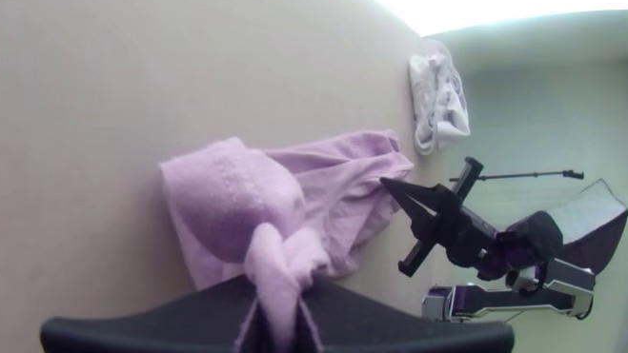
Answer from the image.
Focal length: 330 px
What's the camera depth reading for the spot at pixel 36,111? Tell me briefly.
Looks like 143 millimeters.
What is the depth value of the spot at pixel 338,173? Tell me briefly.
Roughly 360 millimeters from the viewpoint.
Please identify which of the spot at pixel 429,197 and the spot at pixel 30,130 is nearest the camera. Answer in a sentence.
The spot at pixel 30,130 sits closer.
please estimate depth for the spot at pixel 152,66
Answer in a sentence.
It's roughly 215 millimeters from the lens.
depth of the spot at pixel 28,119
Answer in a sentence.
It's roughly 139 millimeters from the lens.
